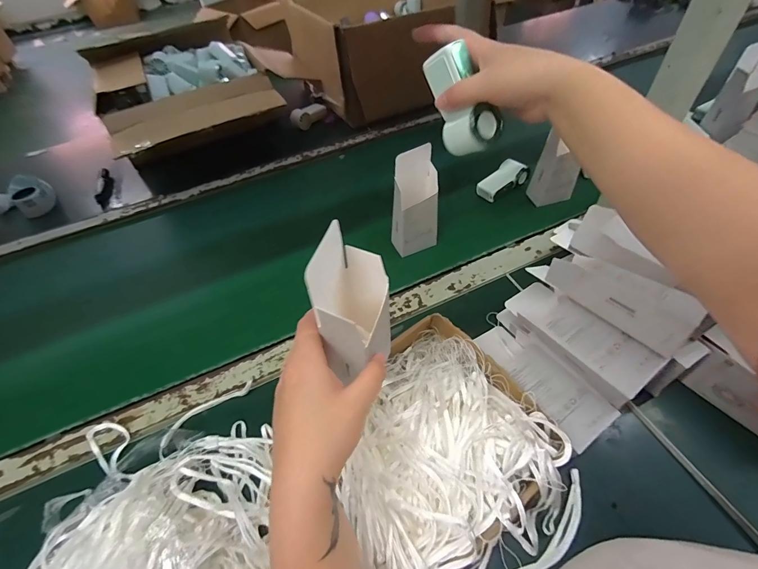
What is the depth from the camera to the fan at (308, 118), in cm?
85.6
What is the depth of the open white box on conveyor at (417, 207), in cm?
53.0
